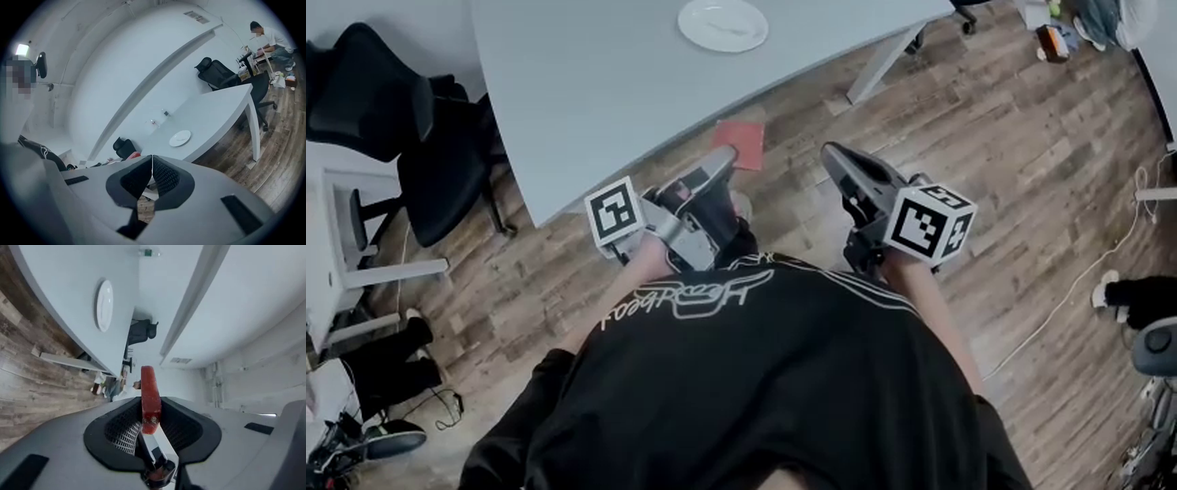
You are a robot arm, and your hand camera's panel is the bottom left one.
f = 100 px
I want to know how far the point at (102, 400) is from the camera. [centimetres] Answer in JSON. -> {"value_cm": 227.9}
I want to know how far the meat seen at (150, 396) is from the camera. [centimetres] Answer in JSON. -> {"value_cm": 10.6}
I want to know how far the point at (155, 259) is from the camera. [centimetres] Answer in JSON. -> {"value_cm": 59.0}
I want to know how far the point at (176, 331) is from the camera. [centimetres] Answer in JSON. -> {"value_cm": 168.0}
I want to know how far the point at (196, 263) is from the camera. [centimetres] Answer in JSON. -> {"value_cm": 58.8}
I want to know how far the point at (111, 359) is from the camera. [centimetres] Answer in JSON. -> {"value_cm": 46.5}
